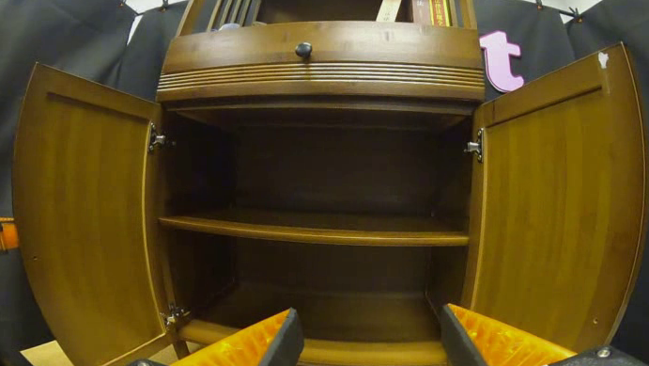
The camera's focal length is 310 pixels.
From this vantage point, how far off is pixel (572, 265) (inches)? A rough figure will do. 8
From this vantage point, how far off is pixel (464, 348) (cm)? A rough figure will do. 10
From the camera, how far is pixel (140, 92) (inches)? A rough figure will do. 41
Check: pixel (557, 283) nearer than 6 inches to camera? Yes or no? No.
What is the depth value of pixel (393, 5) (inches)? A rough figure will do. 23
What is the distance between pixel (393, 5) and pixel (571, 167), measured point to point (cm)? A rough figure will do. 60
